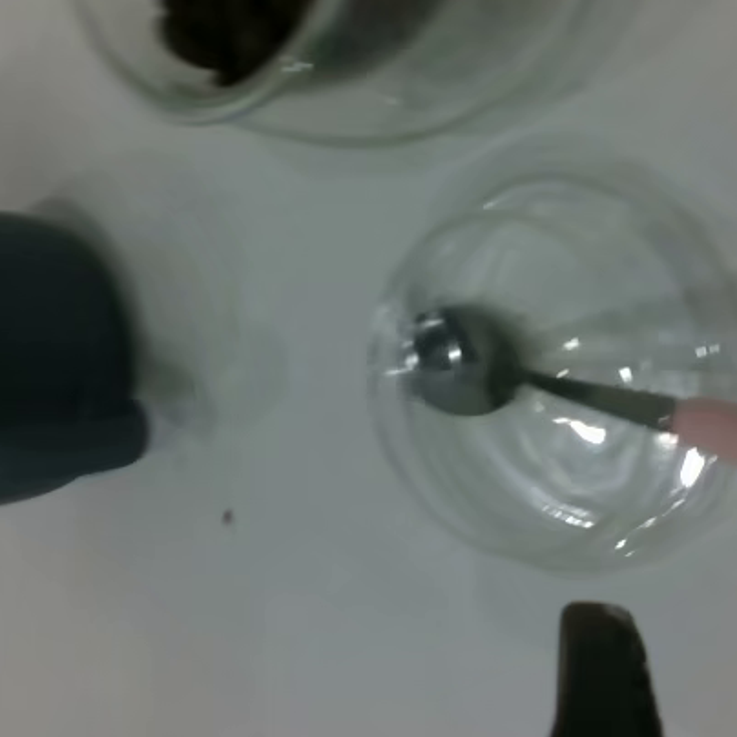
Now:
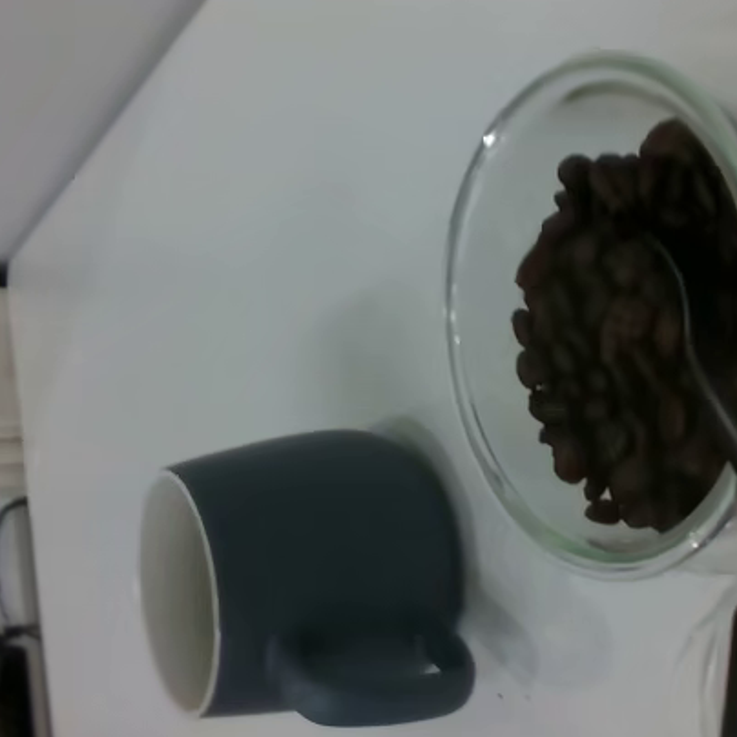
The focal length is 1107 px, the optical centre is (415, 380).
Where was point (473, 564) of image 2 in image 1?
[139, 334]
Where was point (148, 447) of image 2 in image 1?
out of view
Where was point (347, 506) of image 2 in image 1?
out of view
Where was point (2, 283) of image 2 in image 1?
out of view
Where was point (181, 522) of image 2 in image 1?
out of view
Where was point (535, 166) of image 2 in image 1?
out of view
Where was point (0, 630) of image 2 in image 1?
out of view
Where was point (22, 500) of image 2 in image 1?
out of view
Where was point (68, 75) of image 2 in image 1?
out of view
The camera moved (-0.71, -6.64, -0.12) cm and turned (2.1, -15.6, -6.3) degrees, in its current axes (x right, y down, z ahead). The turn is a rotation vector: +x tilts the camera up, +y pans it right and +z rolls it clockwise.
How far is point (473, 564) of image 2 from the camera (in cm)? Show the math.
Match in image 1: (139, 334)
Lens distortion: small
Without the rotation = (139, 334) rotated by (-2.1, 15.6, 6.3) degrees = (450, 363)
Disparity in y = 363 − 564 = -201 px
Pixels from centre = 363 − 380 = -17 px
Depth = (focal length × move down − pixels from centre × move ahead) / disparity = (1107 × (-6.64) − (-17) × (-0.12)) / (-201) = (-7350.48 − 2.04) / (-201) = -7352.52 / (-201) = 36.6 cm
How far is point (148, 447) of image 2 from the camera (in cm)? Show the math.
Match in image 1: out of view, so can't triangulate
Depth ≈ 64.1 cm
